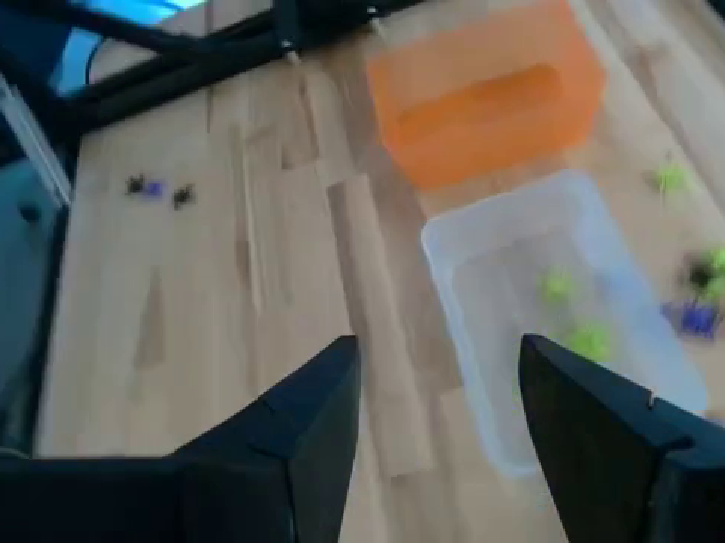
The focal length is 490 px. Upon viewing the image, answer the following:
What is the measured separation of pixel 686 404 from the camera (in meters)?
0.310

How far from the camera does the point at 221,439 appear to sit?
0.207 feet

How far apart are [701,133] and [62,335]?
633 mm

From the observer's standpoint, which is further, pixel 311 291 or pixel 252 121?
pixel 252 121

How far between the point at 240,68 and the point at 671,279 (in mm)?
534

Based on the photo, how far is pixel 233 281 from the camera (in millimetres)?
482

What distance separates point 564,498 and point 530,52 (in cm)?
47.7

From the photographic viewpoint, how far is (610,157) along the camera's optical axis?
0.407m

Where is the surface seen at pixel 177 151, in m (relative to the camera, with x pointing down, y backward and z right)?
(-0.142, -0.595, -0.217)

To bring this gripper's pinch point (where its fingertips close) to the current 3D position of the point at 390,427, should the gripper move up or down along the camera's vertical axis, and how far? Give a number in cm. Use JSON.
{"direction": "down", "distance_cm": 10.0}

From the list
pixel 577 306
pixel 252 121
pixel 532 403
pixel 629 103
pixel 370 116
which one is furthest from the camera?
pixel 252 121

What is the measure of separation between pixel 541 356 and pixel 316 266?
37.7 cm

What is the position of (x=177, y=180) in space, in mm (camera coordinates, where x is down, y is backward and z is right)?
(-104, -572, -208)

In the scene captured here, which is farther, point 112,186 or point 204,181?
point 112,186

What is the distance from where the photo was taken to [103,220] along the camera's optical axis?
582 mm

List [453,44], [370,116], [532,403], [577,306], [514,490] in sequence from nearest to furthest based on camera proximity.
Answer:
[532,403]
[514,490]
[577,306]
[453,44]
[370,116]

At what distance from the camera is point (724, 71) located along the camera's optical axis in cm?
40.7

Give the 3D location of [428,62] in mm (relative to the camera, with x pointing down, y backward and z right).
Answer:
(-203, -471, 65)

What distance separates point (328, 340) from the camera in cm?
42.1

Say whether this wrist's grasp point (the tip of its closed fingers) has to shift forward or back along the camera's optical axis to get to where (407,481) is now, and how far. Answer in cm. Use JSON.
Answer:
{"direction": "forward", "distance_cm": 24.2}

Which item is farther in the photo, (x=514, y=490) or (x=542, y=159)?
(x=542, y=159)

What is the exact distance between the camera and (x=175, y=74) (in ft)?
2.091

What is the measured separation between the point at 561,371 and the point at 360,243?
37.6 centimetres

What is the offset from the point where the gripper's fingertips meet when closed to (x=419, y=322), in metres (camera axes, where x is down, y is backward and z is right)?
(0.023, -0.293, 0.028)

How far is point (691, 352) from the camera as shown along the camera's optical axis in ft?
1.059

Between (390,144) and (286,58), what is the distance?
28.1 cm

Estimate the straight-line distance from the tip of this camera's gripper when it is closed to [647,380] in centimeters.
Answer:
28.7
